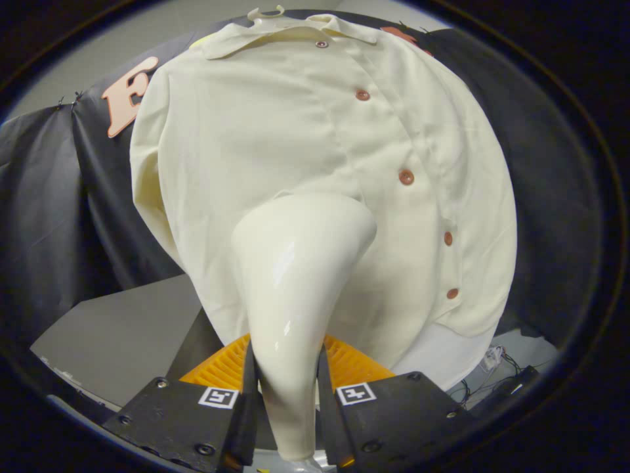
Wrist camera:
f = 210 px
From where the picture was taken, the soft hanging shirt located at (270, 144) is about 16.0 centimeters away.
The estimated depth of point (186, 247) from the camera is 17.2 centimeters.
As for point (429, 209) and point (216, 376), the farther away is point (429, 209).
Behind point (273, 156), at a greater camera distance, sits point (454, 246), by 3.5 centimeters.
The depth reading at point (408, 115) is 16.5 centimeters.
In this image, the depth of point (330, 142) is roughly 16.3 centimeters.
